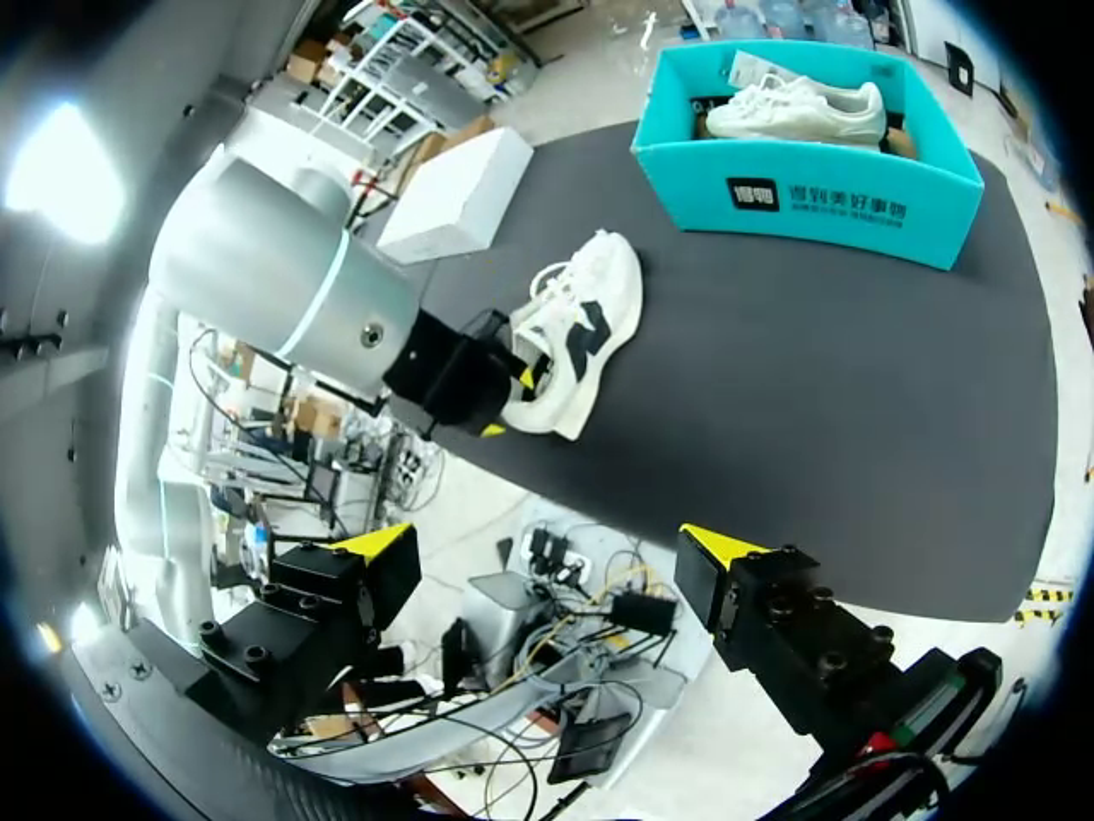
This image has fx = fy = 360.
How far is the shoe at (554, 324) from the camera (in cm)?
44.8
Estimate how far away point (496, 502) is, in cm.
151.6
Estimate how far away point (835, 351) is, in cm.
30.1
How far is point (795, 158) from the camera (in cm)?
22.7
